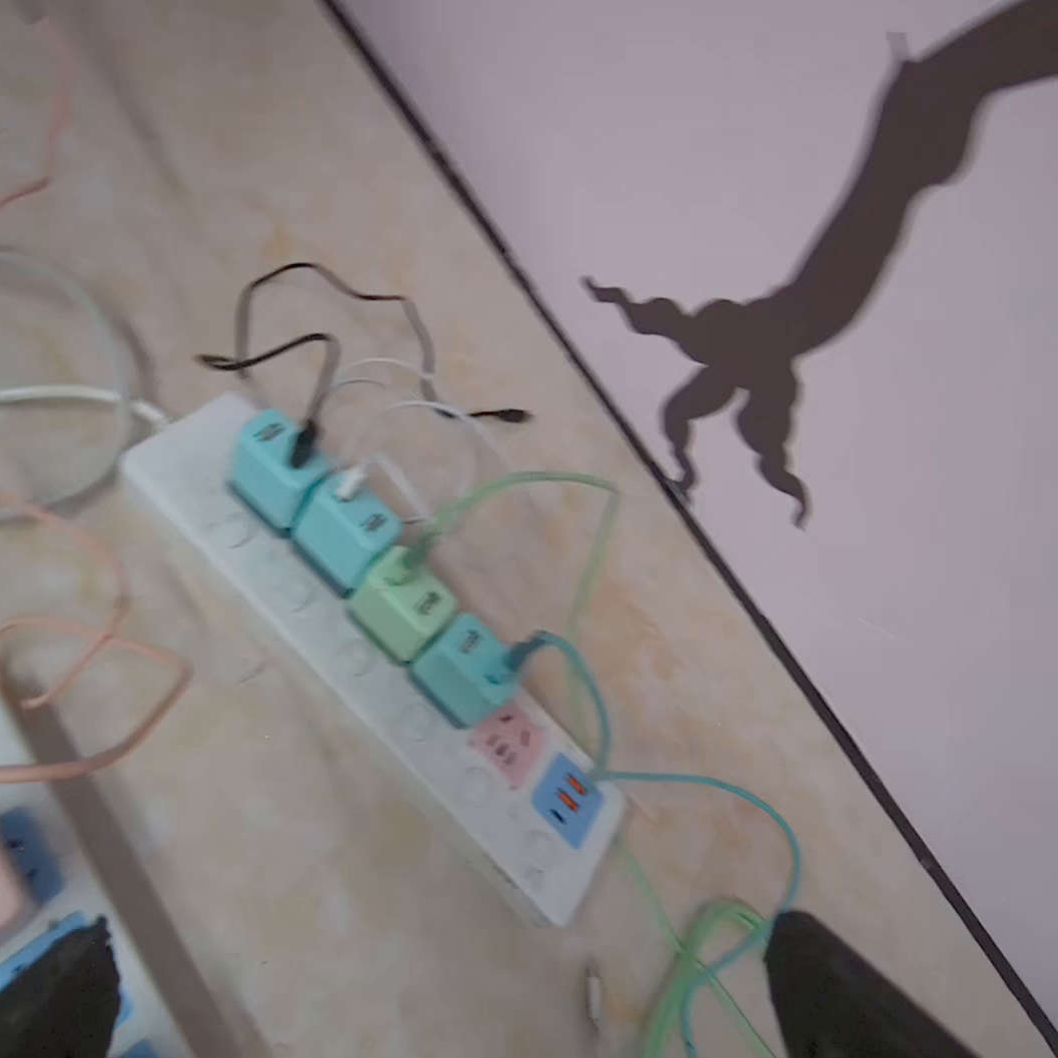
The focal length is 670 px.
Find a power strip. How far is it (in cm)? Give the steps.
Location: (488, 773)
Edge pixels: (169, 428), (592, 877)
Apparent span = √((592 − 169)² + (877 − 428)²) = 617 px
True span ≈ 30.1 cm
Depth = focal length × true span ÷ apparent span = 670 × 30.1 ÷ 617 = 32.7 cm
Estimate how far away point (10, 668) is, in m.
0.296
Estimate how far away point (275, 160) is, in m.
0.510
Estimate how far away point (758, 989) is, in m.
0.384
